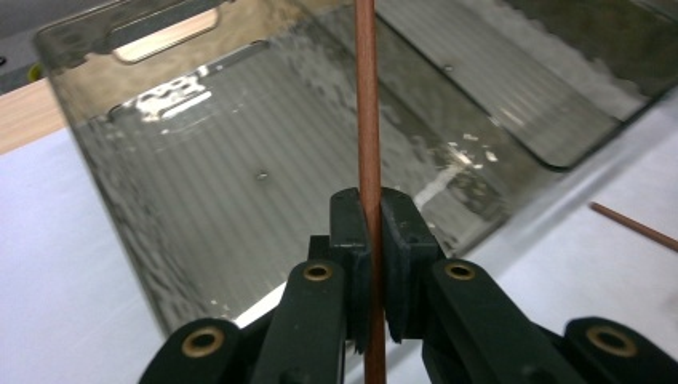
Depth estimate for the chopstick at x=366, y=96, please. (Unit: m) Answer: 0.100 m
Find the depth of pixel x=293, y=106. (Unit: m) Answer: 0.280 m
Quick one: depth of pixel x=677, y=154? (Unit: m) Answer: 0.263 m
Please report the distance between the lens and pixel x=98, y=40. (Unit: m) Answer: 0.250 m
Depth of pixel x=576, y=146 from the viewer? (Unit: m) Answer: 0.265 m
Depth estimate for pixel x=542, y=180, please. (Unit: m) Answer: 0.177 m
What is the distance between the camera and pixel x=573, y=156? (Unit: m) Answer: 0.261 m
how far apart pixel x=576, y=146 and the chopstick at x=366, y=96
(Unit: m) Answer: 0.240 m
